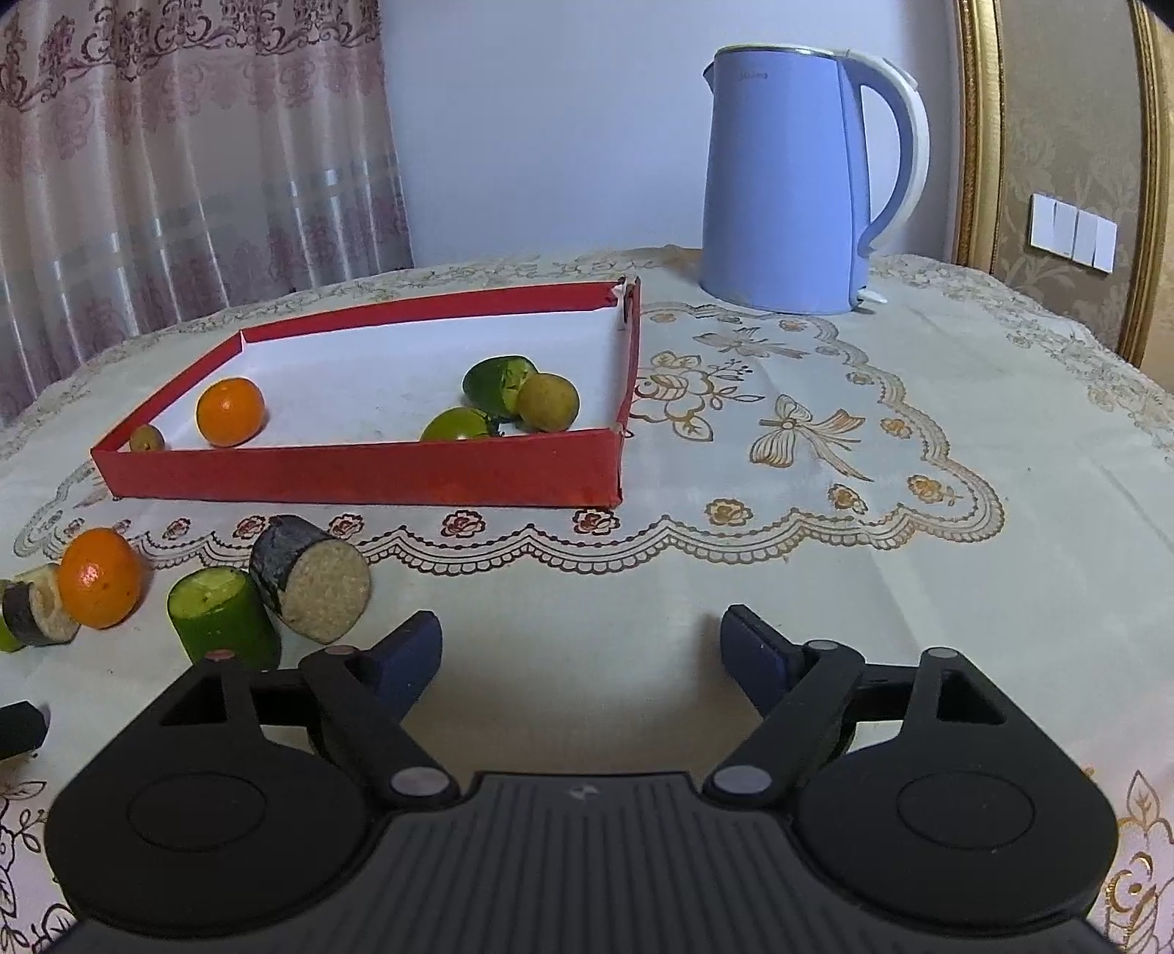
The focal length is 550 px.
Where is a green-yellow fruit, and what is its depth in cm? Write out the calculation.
Pixel: (548, 398)
Opposite edges: (518, 396), (579, 409)
Size in the image = √((579 - 518)² + (409 - 396)²) = 62 px
Physical size ≈ 2.9 cm
Depth = focal length · physical size / size in the image = 550 · 2.9 / 62 = 25.7 cm
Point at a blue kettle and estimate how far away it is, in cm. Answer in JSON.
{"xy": [789, 236], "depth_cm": 37.1}
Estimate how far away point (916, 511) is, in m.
0.196
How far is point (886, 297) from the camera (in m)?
0.435
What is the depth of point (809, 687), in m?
0.076
